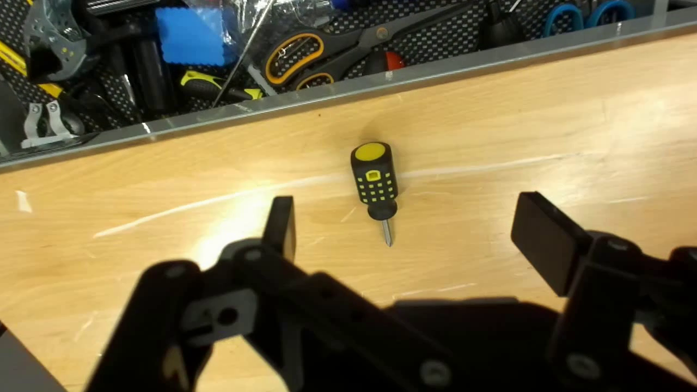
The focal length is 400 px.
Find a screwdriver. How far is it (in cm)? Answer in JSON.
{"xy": [371, 155], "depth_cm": 33.0}
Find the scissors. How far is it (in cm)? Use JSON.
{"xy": [352, 44], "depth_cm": 42.3}
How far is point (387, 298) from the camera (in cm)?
44.5
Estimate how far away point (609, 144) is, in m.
0.345
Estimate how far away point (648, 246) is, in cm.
39.3
